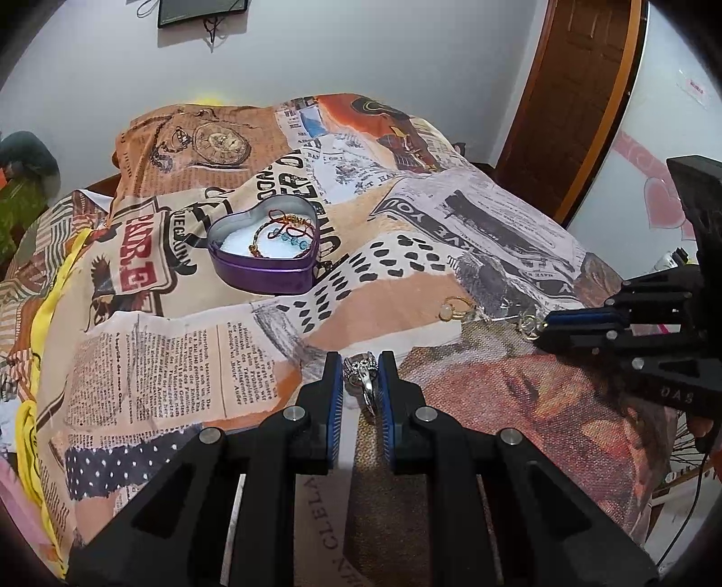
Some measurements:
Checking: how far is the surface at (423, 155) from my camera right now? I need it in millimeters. 519 mm from the camera.
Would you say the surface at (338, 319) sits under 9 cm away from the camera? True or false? false
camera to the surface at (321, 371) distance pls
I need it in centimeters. About 13.9 cm from the camera.
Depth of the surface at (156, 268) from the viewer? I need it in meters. 0.210 m, roughly.
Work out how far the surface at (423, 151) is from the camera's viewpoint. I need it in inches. 21.0 in from the camera.
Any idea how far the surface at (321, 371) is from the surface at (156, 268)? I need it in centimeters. My estimate is 19.8 cm.
